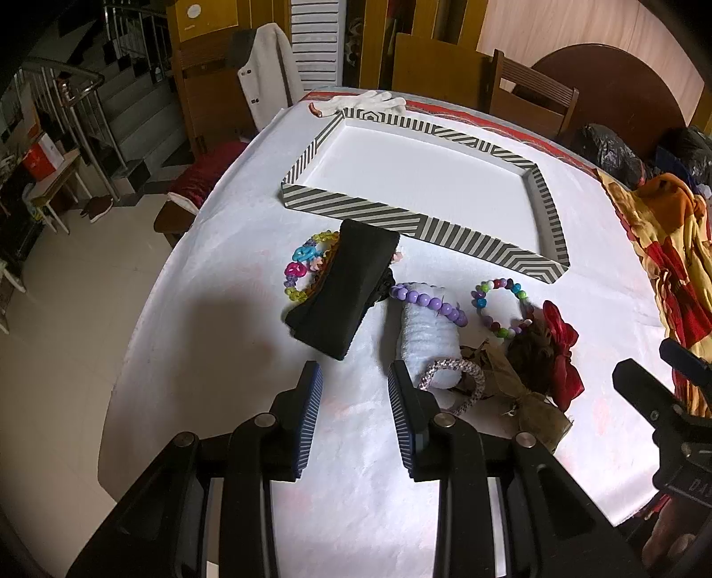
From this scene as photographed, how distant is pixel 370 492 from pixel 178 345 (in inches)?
8.06

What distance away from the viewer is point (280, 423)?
7.6cm

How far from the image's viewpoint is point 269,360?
0.210 meters

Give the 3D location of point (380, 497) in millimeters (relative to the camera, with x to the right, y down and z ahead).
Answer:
(17, 148, 164)

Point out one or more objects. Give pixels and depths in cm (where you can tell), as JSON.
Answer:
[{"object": "colourful charm bracelet", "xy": [301, 267]}, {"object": "white scrunchie", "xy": [427, 343], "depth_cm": 18.6}, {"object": "white glove", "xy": [365, 102], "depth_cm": 43.6}, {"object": "multicolour bead bracelet", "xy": [501, 307]}, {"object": "purple bead bracelet", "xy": [427, 303]}, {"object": "pink coil hair tie", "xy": [459, 383]}]

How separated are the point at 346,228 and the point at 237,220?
0.144m

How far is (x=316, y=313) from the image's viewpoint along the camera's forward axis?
204 mm

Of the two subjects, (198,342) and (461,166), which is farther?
(461,166)

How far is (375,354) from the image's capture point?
0.218 meters

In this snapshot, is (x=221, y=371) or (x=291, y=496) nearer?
(x=291, y=496)

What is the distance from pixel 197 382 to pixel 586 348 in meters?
0.402

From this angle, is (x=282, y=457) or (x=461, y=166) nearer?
(x=282, y=457)

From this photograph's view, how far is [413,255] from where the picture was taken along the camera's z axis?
0.269m

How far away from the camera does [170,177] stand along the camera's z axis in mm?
1466

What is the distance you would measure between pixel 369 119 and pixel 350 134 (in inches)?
1.68

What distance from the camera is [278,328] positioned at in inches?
8.79

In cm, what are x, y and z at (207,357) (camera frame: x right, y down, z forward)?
(-12.9, 5.0, 20.6)

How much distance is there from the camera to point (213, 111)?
0.756 meters
